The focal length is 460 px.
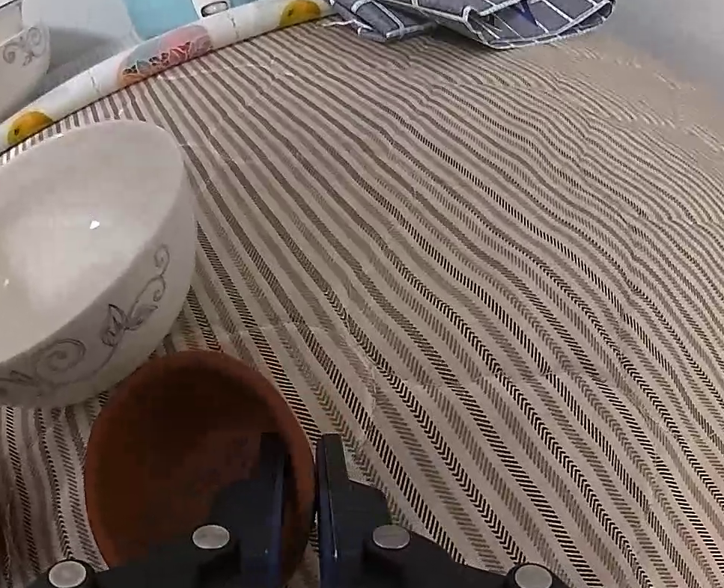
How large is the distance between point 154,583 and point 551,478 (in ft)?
0.397

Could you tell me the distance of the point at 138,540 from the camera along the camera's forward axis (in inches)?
4.07

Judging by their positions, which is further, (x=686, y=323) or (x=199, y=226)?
(x=199, y=226)

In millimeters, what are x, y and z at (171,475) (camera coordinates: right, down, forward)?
(-54, 52, 118)

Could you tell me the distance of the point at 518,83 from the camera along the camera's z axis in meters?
0.284

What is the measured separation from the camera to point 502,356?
0.521ft

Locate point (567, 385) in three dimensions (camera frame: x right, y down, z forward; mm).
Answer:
(74, 31, 152)

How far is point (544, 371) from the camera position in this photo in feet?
0.509

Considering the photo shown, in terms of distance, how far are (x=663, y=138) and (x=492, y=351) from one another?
0.225 metres

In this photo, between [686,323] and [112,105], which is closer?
[686,323]

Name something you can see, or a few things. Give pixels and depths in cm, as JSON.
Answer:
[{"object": "large white bowl", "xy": [52, 262], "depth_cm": 16.6}]

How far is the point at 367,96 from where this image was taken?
0.270 metres

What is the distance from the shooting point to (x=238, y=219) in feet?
0.675

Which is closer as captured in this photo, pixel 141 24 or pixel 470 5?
pixel 470 5

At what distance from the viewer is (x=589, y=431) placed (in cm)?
14.1

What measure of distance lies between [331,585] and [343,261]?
0.136 m

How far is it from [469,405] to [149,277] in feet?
0.354

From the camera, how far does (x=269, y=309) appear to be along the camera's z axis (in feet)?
0.571
